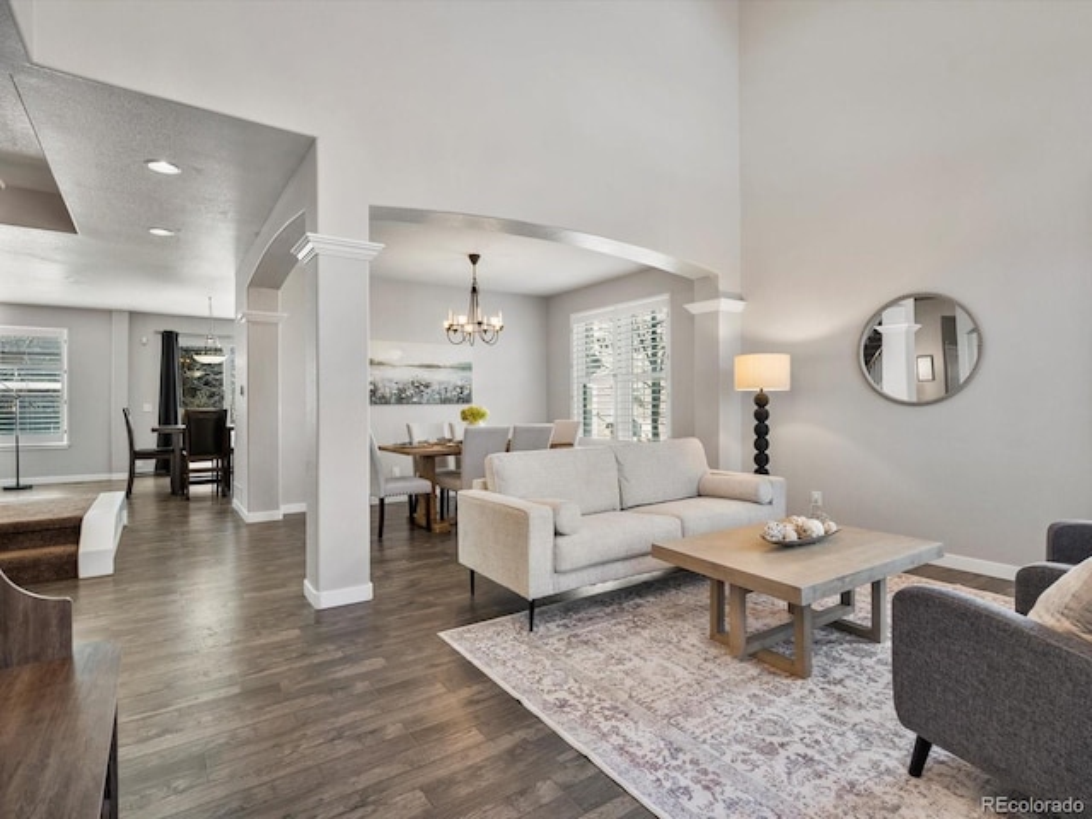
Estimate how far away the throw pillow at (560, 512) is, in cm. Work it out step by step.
Edges: (538, 498), (569, 535)
Real size: about 24.9 cm
Size in pixels = sqrt((569 - 538)^2 + (535 - 498)^2) = 48 px
Focal length: about 570 px
Depth = focal length * real size / size in pixels = 570 * 24.9 / 48 = 295.7 cm
